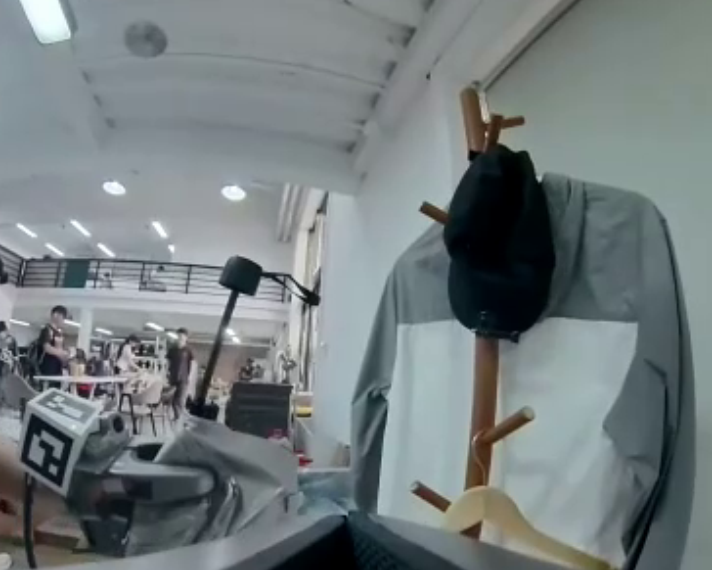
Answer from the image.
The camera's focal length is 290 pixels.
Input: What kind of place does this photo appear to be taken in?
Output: A large indoor workspace
Input: At what distance from the camera does the grey-and-white jacket at pixel (581,377) appear? No need to be exact.
Output: around 0.3 metres
Input: Checking: how far is point (343,328) from my camera right now? No need to be exact.
Output: around 2.3 metres
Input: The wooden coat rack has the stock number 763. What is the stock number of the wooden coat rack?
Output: The coat rack's stock number is 763.
Input: dist point (609,400) to point (222,153)? No need to be exact.
Output: around 2.4 metres
Input: how far is it the grey-and-white jacket at pixel (581,377) to the black cap at pixel (501,239)
No need to be exact.
Output: around 0.2 metres
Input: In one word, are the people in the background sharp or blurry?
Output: Blurry
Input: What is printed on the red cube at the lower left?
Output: The cube is white, with black marker patterns
